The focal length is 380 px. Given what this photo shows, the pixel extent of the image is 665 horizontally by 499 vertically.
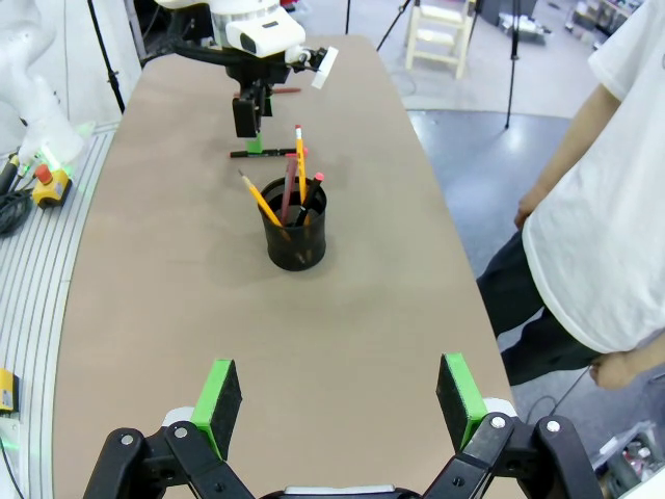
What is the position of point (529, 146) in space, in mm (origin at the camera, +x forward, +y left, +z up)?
(2158, -1285, 749)

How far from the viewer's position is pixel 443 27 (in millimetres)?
3015

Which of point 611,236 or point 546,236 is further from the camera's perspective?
point 546,236

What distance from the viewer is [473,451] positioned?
8.9 cm

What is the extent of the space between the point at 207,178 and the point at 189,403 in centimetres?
36.5

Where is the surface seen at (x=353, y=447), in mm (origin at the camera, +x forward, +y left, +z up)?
(389, -24, -210)

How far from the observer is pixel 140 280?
0.492 meters

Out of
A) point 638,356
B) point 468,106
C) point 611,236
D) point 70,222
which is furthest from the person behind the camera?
point 468,106

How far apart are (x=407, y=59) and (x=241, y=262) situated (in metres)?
2.569

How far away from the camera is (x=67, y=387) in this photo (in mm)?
401

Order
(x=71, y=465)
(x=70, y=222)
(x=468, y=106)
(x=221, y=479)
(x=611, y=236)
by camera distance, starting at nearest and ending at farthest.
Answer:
(x=221, y=479) → (x=71, y=465) → (x=611, y=236) → (x=70, y=222) → (x=468, y=106)

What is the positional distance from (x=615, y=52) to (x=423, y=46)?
2772 mm

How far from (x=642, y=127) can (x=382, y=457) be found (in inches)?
21.62

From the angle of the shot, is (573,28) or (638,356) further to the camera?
(573,28)

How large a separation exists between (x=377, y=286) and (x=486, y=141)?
2.033m

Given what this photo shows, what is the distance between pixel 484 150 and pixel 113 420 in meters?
2.267

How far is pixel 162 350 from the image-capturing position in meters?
0.440

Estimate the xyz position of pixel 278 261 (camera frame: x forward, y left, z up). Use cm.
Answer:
(50.0, 7.1, -0.1)

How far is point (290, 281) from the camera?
50.1cm

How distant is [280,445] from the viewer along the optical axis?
388mm

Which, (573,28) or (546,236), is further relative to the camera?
(573,28)

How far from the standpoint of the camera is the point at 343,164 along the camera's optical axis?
2.030ft

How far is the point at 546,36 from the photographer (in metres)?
3.319
